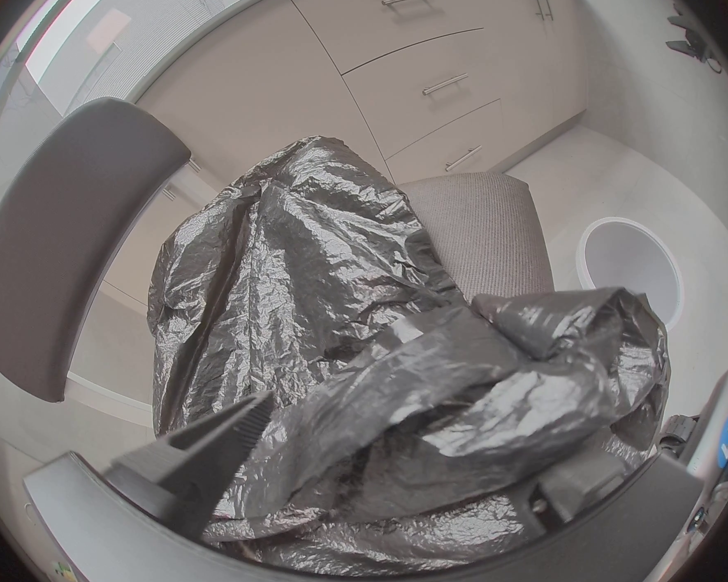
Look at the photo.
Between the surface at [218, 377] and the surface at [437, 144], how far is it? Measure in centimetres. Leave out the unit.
66.5
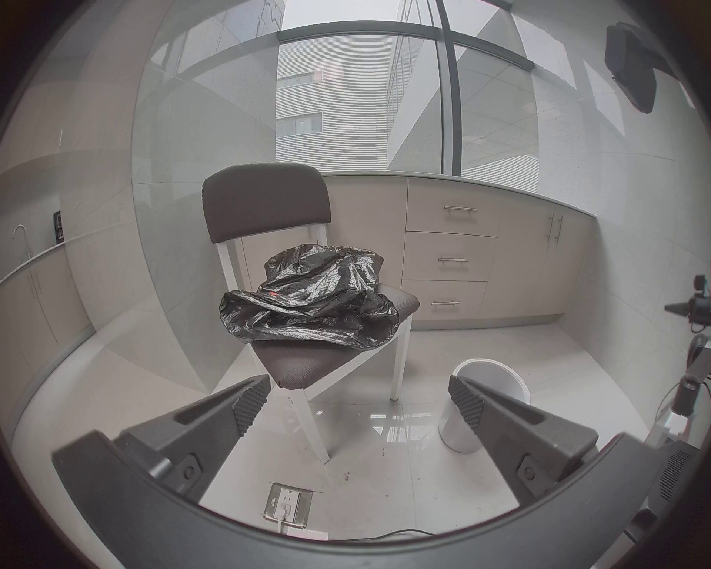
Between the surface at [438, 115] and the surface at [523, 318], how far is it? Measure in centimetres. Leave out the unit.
144.4
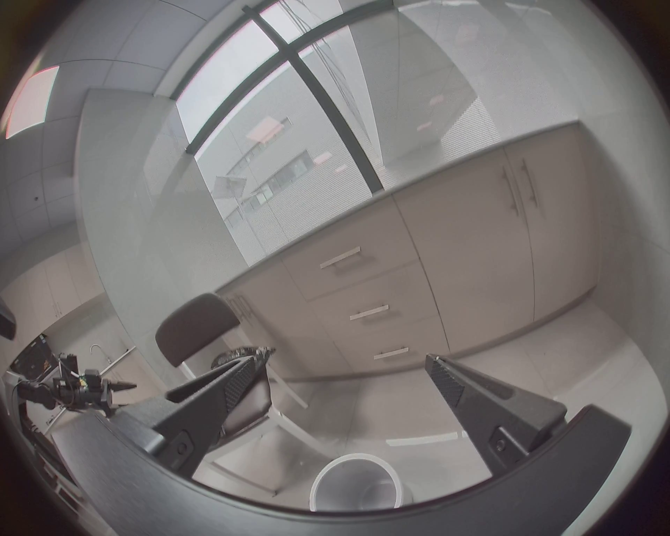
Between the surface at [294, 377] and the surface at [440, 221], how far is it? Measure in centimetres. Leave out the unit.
109.4
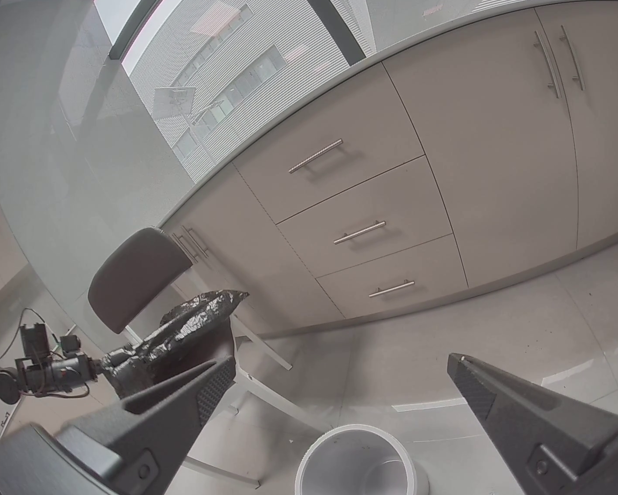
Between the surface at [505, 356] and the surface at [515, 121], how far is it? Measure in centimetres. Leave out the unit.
60.3
